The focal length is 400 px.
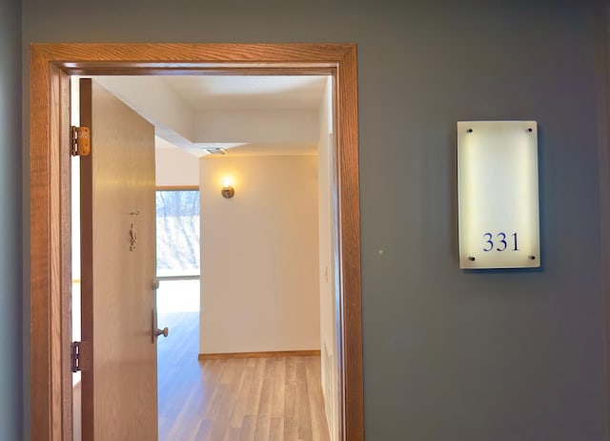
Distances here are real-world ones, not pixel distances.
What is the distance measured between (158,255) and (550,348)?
6.74 metres

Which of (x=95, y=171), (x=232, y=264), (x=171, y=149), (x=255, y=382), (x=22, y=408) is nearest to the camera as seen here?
(x=22, y=408)

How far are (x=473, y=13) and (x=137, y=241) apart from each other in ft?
5.07

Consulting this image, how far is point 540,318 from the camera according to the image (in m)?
1.21

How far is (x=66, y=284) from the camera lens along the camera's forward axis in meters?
1.20

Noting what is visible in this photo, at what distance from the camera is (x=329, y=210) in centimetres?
287

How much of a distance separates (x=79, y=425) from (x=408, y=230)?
1.28 m

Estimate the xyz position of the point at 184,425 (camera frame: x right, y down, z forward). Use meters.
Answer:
(-0.89, 1.52, 2.95)

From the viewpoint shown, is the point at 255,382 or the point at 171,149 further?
the point at 171,149

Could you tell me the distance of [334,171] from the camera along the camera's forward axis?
50.3 inches

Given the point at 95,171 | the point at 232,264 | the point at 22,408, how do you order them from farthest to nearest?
the point at 232,264 > the point at 95,171 > the point at 22,408

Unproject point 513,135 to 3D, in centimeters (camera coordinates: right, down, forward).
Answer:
(62, -25, 118)

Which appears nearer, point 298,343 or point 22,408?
point 22,408

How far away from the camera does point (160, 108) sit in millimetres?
2574

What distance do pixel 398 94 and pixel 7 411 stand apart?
1.42 meters

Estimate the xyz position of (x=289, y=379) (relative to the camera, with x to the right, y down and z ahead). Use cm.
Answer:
(-15, 152, 382)

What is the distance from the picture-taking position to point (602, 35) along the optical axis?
1.19 meters

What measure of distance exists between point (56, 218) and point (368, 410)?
1.08 metres

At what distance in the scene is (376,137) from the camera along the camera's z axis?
1.18 meters

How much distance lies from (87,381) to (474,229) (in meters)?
1.35

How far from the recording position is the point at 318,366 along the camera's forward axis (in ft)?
13.6

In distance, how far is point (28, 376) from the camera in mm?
1146

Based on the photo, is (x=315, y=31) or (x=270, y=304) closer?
(x=315, y=31)
